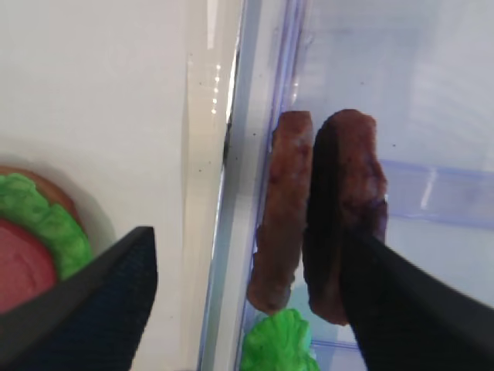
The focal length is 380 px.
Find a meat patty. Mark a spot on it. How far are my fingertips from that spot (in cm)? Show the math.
Where the fingertips would meet: pixel (247, 250), depth ≈ 12.2 cm
Meat patty: pixel (280, 232), depth ≈ 12.8 cm
Ahead = object depth - fingertip depth = 12.8 - 12.2 = 0.6 cm
Right of the fingertips ≈ 1.1 cm
Down from the fingertips ≈ -0.5 cm
Straight-line distance = √(ahead² + right² + down²) = √(0.6² + 1.1² + (-0.5)²) = 1.3 cm
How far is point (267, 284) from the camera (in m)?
0.136
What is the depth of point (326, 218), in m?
0.145
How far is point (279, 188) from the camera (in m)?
0.129
